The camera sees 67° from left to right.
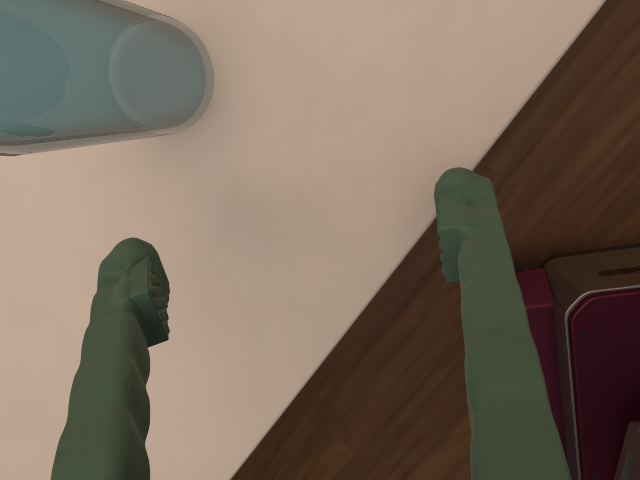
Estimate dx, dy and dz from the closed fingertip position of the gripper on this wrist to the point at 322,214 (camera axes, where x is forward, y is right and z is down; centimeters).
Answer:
(3.8, 0.9, -0.9)

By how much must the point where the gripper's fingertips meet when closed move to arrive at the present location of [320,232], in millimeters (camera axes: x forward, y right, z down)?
(40, 8, -1)

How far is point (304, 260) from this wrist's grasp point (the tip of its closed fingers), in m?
0.046

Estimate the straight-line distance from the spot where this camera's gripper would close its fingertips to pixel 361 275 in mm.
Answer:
53

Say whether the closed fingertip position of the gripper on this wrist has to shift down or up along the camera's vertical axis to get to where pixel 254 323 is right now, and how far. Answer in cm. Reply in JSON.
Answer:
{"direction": "down", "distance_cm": 4.2}

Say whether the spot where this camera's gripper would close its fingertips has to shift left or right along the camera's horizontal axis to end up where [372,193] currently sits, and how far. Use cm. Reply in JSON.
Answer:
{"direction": "right", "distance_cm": 3.0}

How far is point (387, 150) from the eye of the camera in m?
0.199

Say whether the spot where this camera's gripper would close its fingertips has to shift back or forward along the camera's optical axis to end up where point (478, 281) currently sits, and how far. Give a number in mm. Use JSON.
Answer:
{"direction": "back", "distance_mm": 66}

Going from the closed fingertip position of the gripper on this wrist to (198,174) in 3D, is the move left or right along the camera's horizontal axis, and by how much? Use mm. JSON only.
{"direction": "left", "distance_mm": 46}

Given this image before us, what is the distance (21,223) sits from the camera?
0.236 metres

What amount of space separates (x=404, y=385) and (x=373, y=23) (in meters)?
0.989

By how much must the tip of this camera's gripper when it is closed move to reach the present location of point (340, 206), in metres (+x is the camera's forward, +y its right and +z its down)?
(0.035, 0.017, -0.012)

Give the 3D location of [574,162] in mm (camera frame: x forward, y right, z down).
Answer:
(896, 469, -143)

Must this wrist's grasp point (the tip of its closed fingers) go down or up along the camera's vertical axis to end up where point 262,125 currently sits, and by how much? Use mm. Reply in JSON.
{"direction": "up", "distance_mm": 46}

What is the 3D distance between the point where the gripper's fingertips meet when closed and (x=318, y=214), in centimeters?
4.0

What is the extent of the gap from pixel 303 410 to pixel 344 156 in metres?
1.027

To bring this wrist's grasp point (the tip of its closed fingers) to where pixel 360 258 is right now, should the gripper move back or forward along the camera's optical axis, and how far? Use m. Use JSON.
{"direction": "forward", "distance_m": 0.040}

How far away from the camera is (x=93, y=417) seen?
0.093 m

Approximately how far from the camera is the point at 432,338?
3.391ft

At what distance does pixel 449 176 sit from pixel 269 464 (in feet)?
3.913
